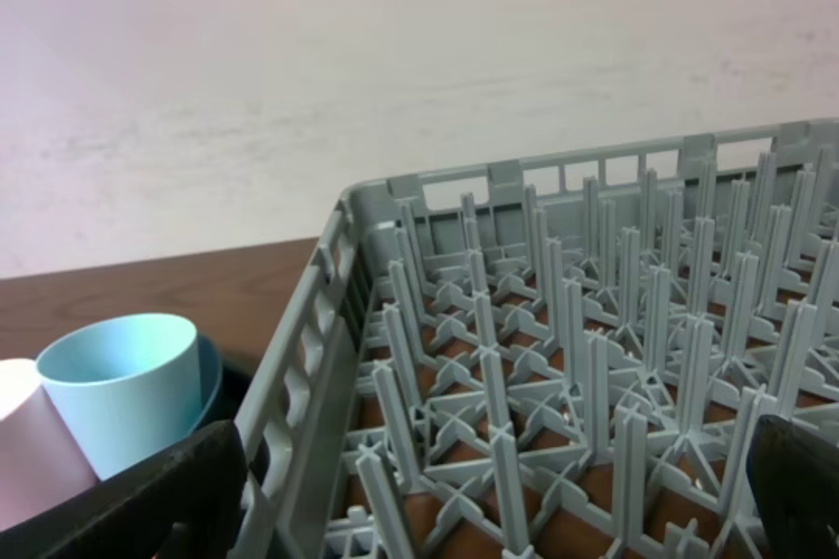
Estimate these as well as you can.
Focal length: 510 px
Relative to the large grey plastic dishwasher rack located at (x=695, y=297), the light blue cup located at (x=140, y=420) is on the left in the image.
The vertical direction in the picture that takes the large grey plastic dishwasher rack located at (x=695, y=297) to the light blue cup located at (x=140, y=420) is down.
